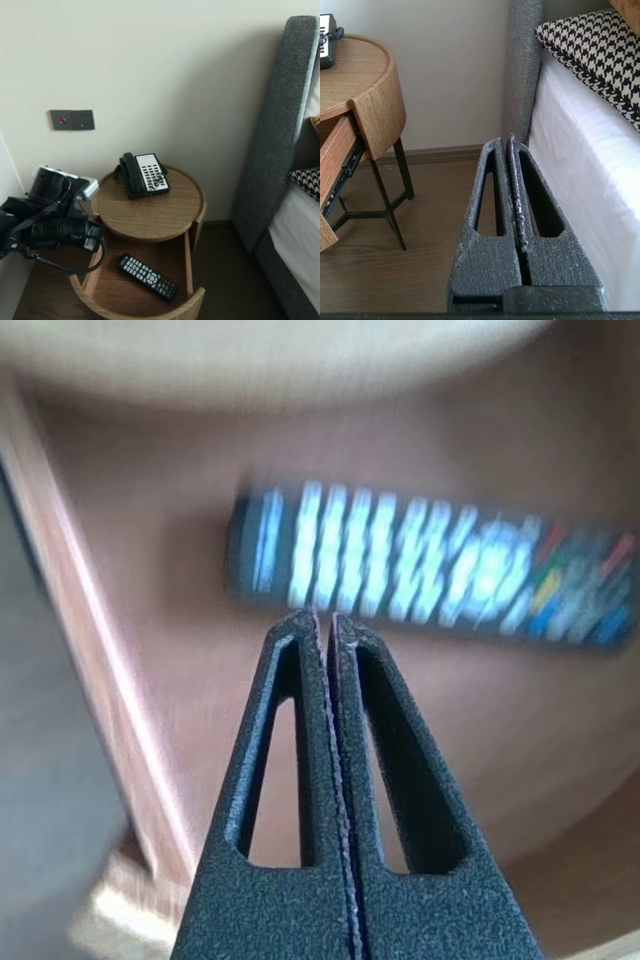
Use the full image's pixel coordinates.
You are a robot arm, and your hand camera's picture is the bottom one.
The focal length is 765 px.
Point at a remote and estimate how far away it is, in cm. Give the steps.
Pixel: (438, 570)
Endpoints: (426, 627), (444, 501)
Span in pixels = sqrt((444 - 426)^2 + (627 - 501)^2) = 127 px
Real span ≈ 5.6 cm
Distance from the camera = focal length * real span / span in pixels = 765 * 5.6 / 127 = 33.7 cm
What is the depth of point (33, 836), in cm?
82.7
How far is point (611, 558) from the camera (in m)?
0.339
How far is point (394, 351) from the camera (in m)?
0.261
